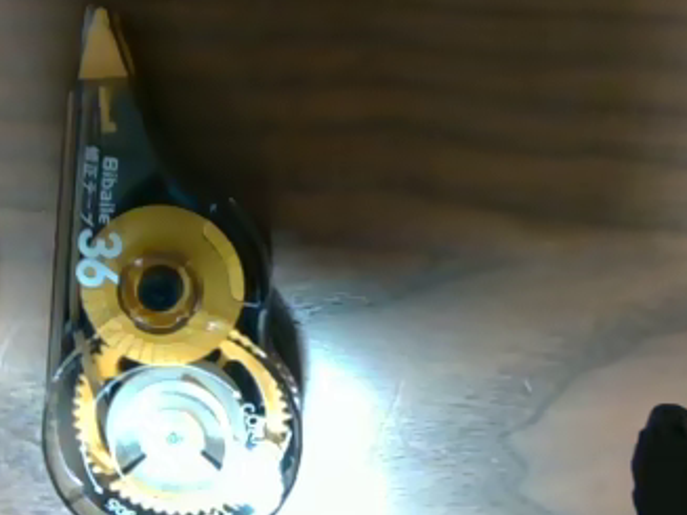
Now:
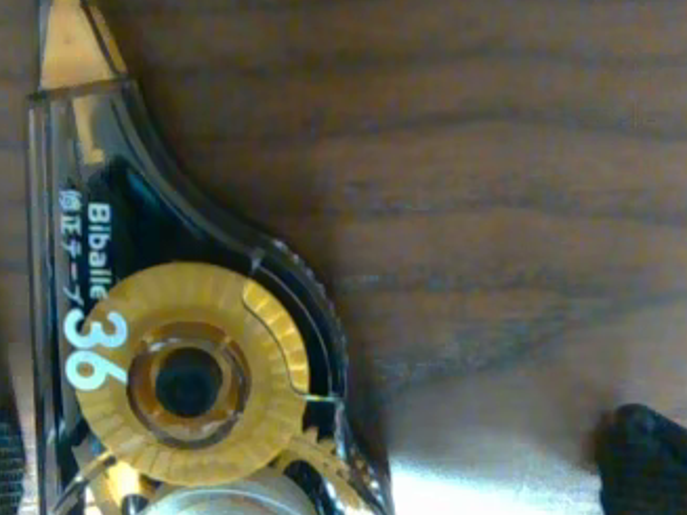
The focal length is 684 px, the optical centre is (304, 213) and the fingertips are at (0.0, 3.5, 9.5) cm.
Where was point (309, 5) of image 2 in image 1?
[272, 38]
